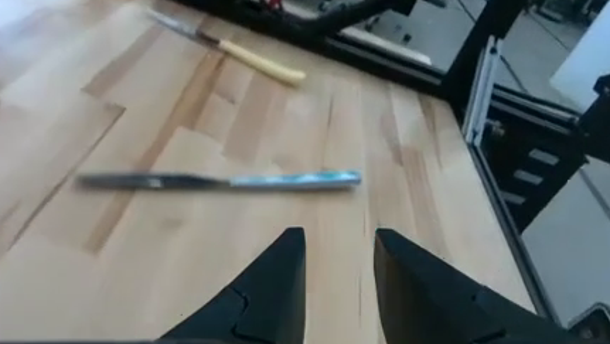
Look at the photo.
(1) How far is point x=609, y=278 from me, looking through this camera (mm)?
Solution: I'd say 2277 mm.
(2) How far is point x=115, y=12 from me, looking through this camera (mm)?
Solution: I'd say 534 mm.
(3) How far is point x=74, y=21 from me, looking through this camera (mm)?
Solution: I'd say 480 mm.
